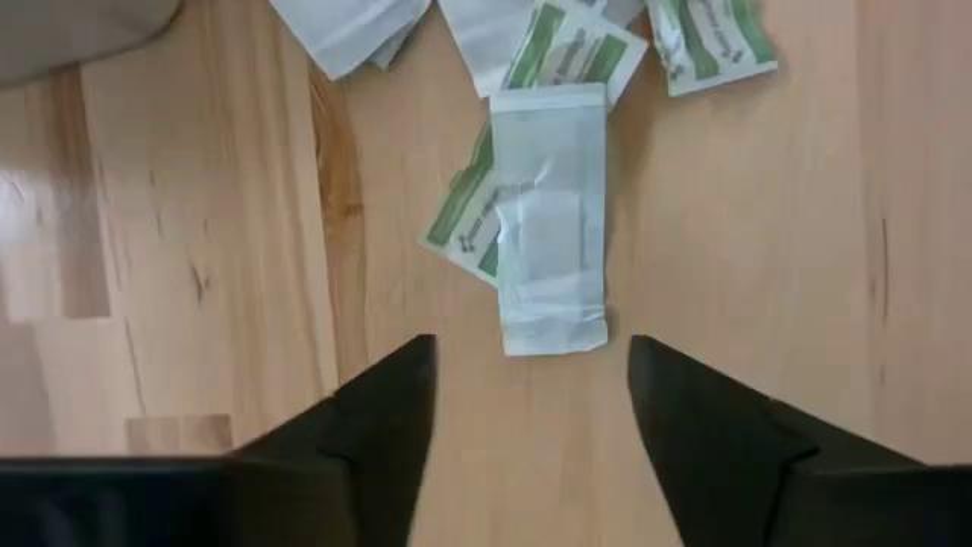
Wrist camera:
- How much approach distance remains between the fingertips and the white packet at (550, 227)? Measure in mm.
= 58
